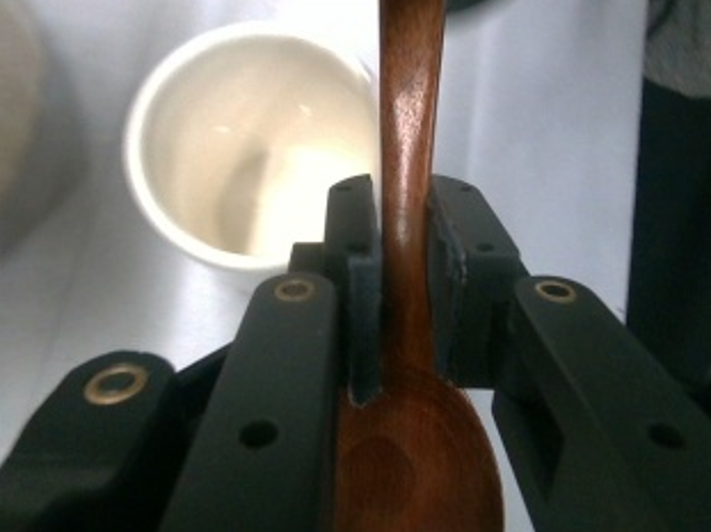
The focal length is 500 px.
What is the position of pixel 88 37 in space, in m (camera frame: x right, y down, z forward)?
(-0.105, -0.090, 0.196)

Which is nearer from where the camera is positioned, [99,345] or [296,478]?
[296,478]

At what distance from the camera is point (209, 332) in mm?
177

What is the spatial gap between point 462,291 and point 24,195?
0.570ft

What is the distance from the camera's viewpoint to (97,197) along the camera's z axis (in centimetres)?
18.3

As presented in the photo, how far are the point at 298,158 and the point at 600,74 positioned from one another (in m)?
0.134

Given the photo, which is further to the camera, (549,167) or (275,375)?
(549,167)

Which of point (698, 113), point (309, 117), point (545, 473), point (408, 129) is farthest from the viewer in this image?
point (698, 113)

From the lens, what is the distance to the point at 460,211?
96 millimetres

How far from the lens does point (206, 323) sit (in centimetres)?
17.7

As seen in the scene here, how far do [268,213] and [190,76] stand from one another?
0.196 ft

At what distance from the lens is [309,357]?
0.213 feet

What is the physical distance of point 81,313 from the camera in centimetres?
17.5

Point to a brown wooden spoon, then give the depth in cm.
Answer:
[410, 163], 9.7 cm

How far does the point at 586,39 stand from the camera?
20.8 centimetres

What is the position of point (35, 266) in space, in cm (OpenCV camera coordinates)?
(-11.4, 0.0, 17.8)

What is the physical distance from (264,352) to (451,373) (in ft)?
0.125

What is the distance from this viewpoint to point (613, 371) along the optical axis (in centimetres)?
6.1

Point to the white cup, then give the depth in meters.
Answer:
(245, 151), 0.160 meters
